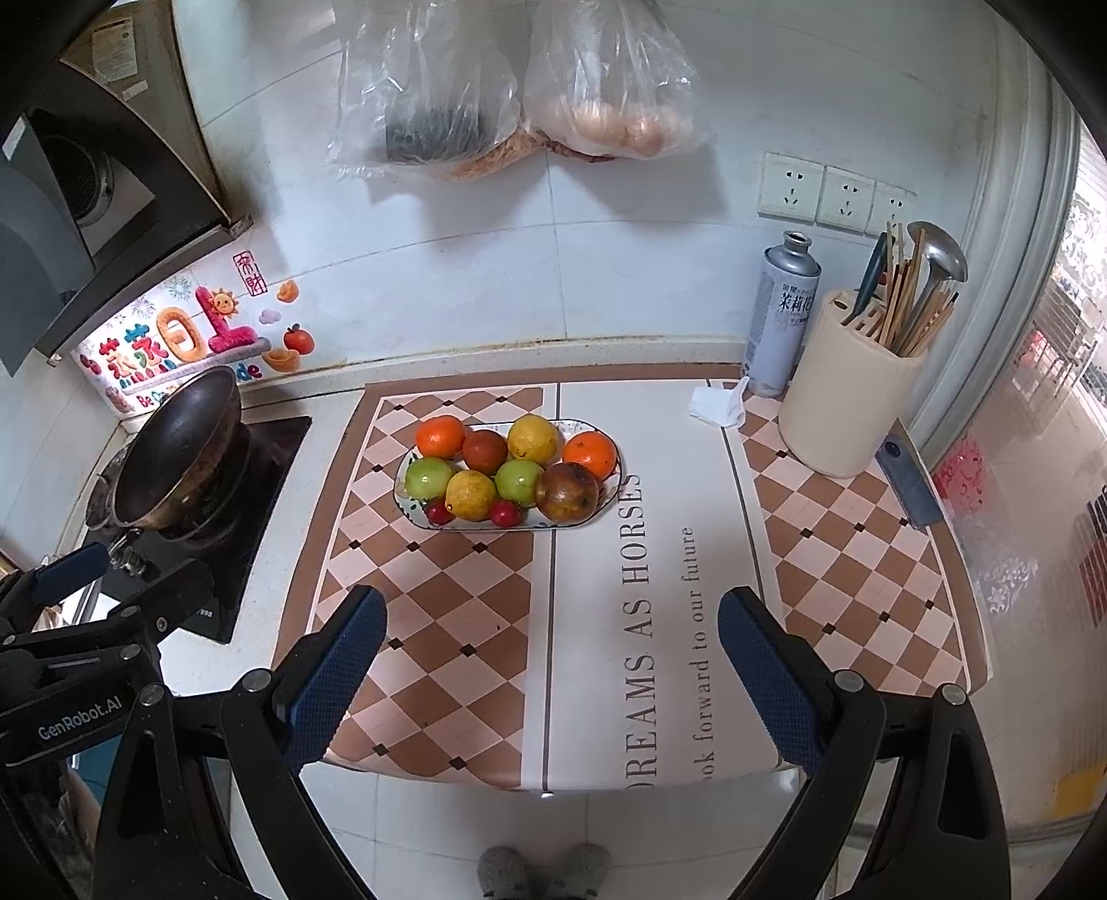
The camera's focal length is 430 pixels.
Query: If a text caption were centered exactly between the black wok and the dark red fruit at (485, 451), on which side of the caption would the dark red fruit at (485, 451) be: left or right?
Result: right
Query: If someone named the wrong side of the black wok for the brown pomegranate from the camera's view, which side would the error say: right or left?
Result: left
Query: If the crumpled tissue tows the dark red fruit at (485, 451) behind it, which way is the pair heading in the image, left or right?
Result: right
